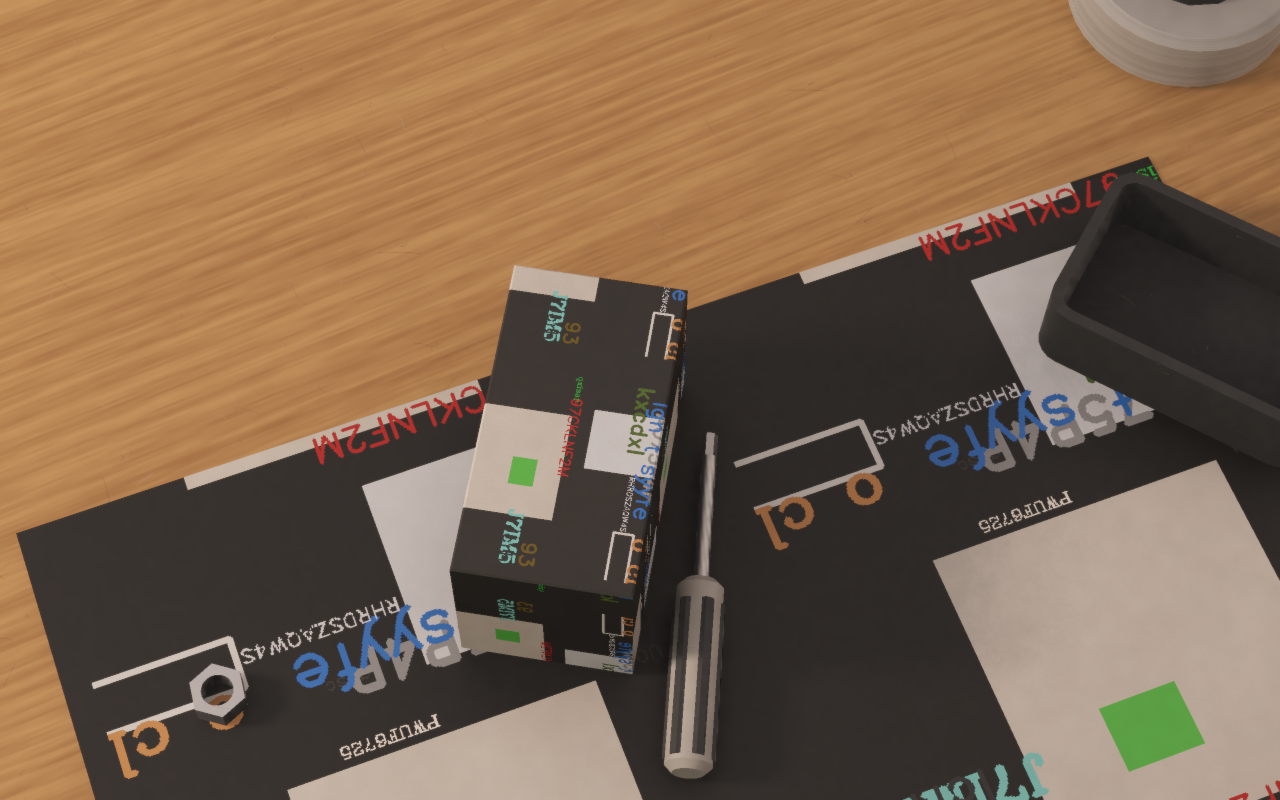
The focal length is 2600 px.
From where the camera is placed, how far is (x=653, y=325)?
3.210 feet

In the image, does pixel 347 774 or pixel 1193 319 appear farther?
pixel 1193 319

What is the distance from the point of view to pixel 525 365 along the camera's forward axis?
971 mm

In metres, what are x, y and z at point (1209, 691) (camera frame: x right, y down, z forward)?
(0.219, 0.112, 0.998)

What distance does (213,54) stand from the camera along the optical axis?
112.6 cm

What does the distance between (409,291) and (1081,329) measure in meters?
0.27

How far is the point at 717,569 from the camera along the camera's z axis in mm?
1019

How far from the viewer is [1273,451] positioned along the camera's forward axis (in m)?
1.03

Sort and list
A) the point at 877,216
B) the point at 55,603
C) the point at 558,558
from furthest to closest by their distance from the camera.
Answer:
the point at 877,216 > the point at 55,603 > the point at 558,558

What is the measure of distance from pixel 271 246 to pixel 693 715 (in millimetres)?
275

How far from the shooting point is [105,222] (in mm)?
1089

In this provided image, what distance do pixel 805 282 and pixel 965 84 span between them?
122 millimetres

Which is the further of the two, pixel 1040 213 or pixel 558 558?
pixel 1040 213

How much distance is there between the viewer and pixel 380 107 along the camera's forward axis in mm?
1115

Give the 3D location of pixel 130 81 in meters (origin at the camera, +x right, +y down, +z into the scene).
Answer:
(-0.219, -0.137, 1.120)

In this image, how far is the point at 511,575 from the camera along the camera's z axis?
933mm

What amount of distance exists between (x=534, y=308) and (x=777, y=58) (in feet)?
0.69
